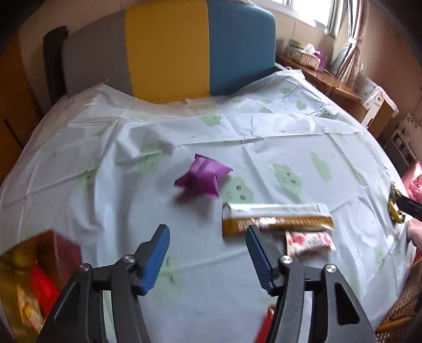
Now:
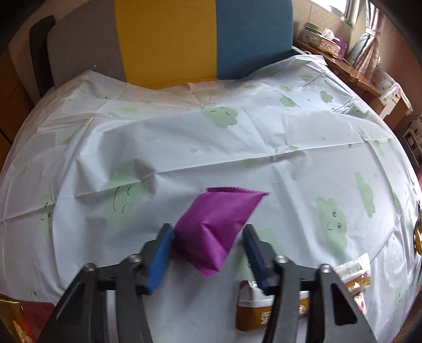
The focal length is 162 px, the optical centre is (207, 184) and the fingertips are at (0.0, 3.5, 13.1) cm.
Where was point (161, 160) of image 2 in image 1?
[175, 140]
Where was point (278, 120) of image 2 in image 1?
[248, 121]
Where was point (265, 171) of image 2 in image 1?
[236, 148]
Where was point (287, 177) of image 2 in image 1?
[251, 151]
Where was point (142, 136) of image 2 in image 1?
[161, 129]
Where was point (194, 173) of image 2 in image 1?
[194, 146]
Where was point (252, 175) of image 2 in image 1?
[228, 149]
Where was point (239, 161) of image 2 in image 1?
[220, 141]
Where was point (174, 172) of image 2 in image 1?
[183, 145]
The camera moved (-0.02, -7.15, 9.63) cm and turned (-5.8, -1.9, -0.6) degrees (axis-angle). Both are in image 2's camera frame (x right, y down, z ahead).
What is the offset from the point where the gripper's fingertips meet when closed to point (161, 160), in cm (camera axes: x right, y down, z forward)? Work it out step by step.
Same point in image 1: (175, 140)
Lens distortion: too large to triangulate
Depth ~ 14.3 cm
Right of the camera ~ -4.2 cm
Down from the camera ~ -2.2 cm
Offset = (right, down, depth) - fingertips = (-4.2, -2.2, 14.3) - (0.0, 3.5, 13.1) = (-4.2, -5.7, 1.2) cm
Is that point where the fingertips would close? no
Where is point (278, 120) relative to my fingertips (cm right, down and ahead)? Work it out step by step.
Same point in image 1: (248, 121)
Lens distortion: too large to triangulate
Depth ~ 19.0 cm
Right of the camera ~ 9.6 cm
Down from the camera ~ -8.5 cm
Offset = (right, down, depth) - fingertips = (9.6, -8.5, 19.0) - (0.0, 3.5, 13.1) = (9.6, -12.0, 5.9) cm
Is that point where the fingertips would close? no
